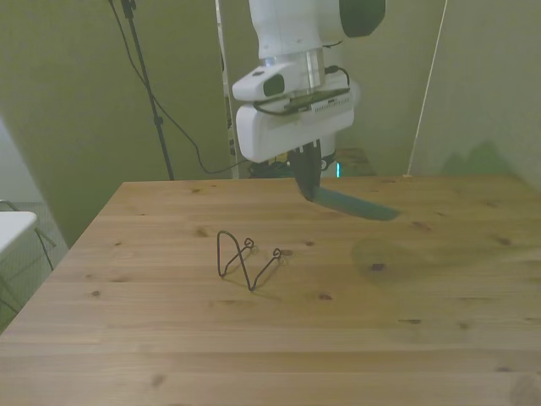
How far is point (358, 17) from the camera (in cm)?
44.8
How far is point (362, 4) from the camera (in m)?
0.436
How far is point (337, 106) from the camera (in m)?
0.505
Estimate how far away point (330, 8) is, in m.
0.450
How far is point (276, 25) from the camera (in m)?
0.405
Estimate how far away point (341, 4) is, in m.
0.444
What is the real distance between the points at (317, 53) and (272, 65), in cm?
6.0
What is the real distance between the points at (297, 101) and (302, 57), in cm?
5.6
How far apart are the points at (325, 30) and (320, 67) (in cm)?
7.8
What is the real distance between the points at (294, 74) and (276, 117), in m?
0.061
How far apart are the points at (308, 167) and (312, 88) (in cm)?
11.8
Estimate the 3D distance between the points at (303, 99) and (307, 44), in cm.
6.8
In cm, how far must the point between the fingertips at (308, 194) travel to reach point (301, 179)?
3.5
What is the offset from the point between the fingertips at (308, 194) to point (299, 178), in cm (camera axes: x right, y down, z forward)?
-1.7, -2.6, -2.0
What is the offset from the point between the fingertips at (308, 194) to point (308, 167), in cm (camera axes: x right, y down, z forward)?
-0.5, -4.1, -3.1
